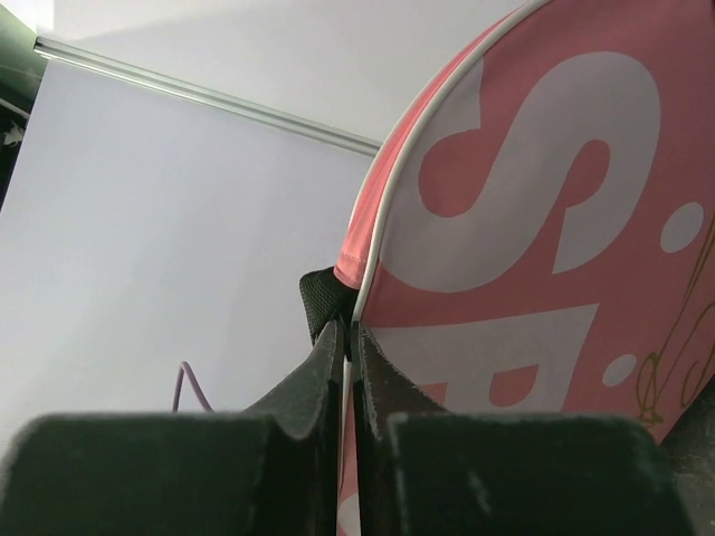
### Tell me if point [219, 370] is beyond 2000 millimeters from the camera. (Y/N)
N

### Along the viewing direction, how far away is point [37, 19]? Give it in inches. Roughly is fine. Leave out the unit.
33

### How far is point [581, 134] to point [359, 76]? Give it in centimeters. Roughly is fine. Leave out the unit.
61

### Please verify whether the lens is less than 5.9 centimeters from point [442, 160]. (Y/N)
N

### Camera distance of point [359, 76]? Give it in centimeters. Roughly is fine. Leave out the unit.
69

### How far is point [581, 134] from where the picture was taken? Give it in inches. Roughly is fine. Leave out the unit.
6

